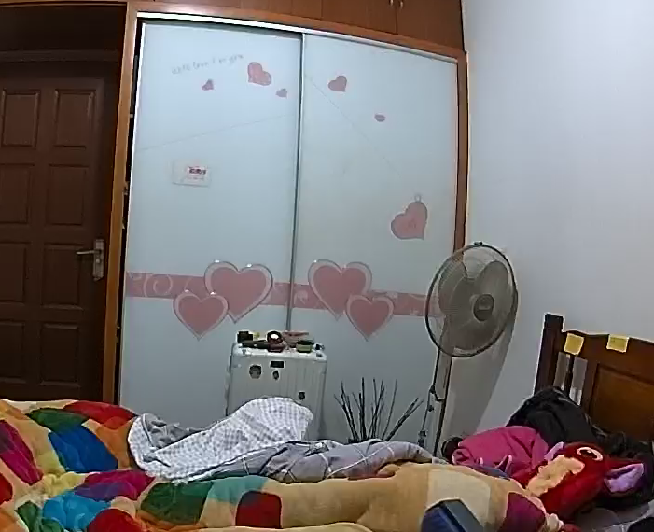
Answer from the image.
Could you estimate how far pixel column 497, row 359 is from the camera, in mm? 2340
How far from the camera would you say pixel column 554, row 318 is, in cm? 188.8
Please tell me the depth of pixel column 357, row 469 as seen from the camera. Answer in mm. 1070
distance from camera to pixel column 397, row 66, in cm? 261.4
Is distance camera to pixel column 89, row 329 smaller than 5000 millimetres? Yes.
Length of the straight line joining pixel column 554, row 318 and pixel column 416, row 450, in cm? 95.2
